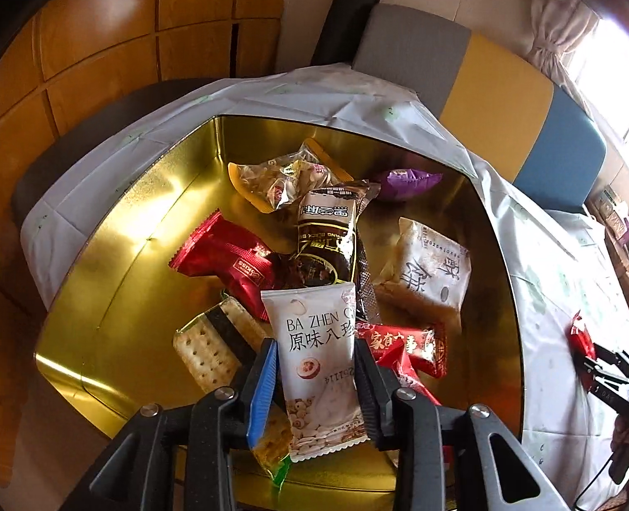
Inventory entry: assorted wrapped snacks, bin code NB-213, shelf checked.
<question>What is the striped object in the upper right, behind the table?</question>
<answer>It looks like a padded seat back with grey, yellow and blue sections.</answer>
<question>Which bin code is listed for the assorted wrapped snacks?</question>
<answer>The listed bin code is NB-213.</answer>
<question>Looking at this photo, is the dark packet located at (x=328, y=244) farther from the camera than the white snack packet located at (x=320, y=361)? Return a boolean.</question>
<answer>true</answer>
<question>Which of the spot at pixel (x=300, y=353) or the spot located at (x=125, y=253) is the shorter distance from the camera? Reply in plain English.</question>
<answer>I'd say the spot at pixel (x=300, y=353).</answer>
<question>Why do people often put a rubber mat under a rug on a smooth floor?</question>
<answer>It keeps the rug from slipping when someone steps on it.</answer>
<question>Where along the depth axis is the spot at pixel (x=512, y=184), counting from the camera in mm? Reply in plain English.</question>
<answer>Roughly 745 millimeters from the viewpoint.</answer>
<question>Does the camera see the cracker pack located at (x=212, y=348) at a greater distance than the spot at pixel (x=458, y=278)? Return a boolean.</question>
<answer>false</answer>
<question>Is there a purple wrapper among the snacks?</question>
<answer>Yes, there is a purple wrapper among the snacks.</answer>
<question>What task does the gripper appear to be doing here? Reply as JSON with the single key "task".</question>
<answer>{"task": "picking up or placing wrapped snacks on a gold tray"}</answer>
